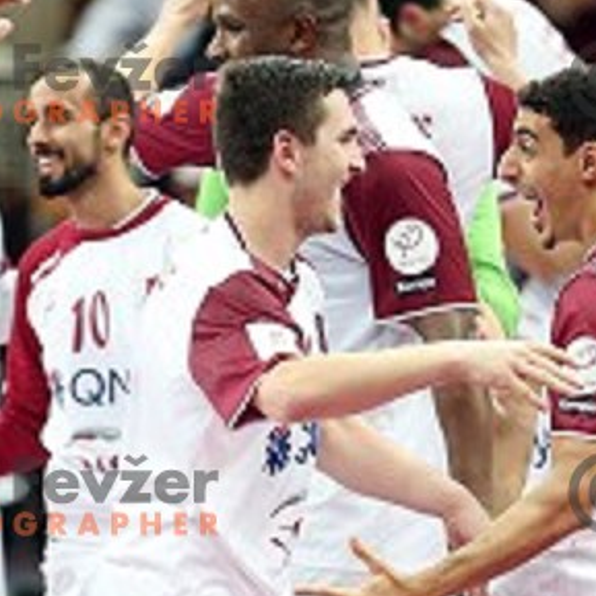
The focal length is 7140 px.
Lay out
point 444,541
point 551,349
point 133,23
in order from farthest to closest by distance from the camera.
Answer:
point 133,23
point 444,541
point 551,349

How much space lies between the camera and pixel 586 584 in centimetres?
1454

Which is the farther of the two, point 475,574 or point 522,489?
point 522,489

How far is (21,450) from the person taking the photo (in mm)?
16821

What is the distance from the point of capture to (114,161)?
54.8 feet

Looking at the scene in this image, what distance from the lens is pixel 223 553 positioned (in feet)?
46.7

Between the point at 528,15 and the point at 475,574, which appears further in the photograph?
the point at 528,15

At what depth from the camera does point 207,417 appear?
554 inches

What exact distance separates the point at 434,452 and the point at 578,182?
1.70 metres

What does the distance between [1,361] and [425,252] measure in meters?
3.34

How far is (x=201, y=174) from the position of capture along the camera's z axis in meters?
18.2

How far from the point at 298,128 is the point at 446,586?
960 millimetres

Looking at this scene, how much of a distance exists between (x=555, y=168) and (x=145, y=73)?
2345 millimetres

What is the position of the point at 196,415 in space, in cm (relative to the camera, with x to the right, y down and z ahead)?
(-20, 23, 1409)

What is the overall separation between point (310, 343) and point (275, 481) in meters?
0.29

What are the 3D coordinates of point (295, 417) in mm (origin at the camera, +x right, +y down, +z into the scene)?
(-4, 230, 13721)

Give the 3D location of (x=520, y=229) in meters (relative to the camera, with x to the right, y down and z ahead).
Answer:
(0.57, -0.17, 18.14)

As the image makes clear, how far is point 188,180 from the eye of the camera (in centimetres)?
1865

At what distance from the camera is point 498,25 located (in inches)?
702

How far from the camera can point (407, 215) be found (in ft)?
51.7

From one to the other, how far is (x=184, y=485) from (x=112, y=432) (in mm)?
2296

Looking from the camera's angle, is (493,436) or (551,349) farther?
(493,436)

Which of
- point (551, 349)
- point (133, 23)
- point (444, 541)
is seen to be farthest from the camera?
point (133, 23)
